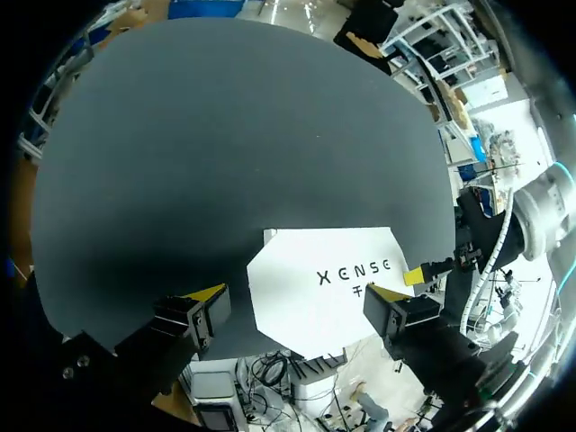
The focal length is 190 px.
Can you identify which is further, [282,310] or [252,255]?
[252,255]

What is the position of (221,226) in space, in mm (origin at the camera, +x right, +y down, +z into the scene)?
(-92, 5, 222)

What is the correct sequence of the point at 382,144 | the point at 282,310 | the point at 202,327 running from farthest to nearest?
the point at 382,144 → the point at 282,310 → the point at 202,327

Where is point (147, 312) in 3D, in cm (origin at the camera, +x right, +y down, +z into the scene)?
(-19.3, 11.7, 16.7)

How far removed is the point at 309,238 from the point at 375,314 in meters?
0.141

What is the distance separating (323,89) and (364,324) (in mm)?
406

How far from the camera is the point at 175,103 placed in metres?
0.199

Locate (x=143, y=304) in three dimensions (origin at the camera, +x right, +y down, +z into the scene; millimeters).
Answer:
(-196, 106, 167)

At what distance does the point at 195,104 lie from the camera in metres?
0.213

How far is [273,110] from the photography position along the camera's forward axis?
0.264 m

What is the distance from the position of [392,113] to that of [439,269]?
0.418 m

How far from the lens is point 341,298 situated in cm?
19.6

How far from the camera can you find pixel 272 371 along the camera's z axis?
83.9 cm

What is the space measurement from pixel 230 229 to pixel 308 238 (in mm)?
96

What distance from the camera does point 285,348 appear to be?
243 mm

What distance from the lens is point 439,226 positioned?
0.462 meters

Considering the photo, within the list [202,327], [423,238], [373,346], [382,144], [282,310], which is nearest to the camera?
[202,327]

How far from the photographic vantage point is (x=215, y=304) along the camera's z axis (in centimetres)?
9.0

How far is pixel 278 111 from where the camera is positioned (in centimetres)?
26.7

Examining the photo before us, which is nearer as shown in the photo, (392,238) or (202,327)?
(202,327)

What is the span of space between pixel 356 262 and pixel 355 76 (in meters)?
0.456

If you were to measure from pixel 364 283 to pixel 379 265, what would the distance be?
4.5 cm

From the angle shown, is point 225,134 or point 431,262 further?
point 431,262
